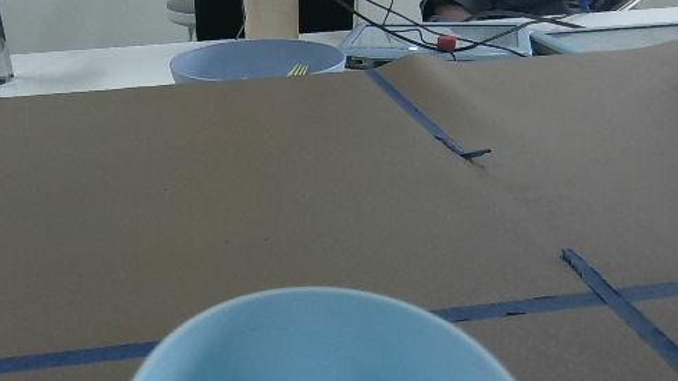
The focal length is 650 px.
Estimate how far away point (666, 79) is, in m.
0.570
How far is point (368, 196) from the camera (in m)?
0.390
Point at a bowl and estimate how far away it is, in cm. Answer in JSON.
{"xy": [250, 57], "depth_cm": 80.0}
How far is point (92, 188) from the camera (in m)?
0.417
